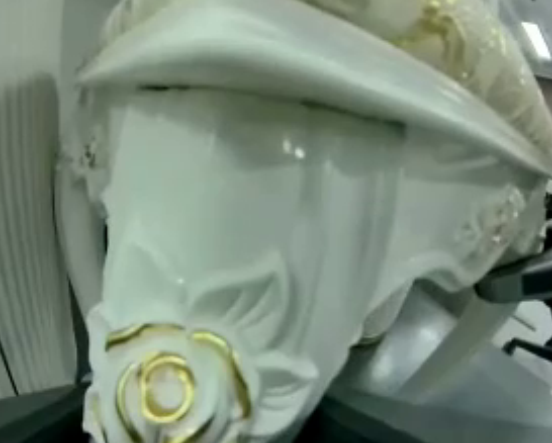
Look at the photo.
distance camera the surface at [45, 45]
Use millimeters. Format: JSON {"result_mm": 168}
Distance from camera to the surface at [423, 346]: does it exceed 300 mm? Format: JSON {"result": true}
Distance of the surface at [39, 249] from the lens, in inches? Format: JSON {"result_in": 7.8}
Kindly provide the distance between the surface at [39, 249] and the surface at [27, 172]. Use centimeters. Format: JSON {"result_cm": 6.8}
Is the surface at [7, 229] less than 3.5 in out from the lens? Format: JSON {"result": false}
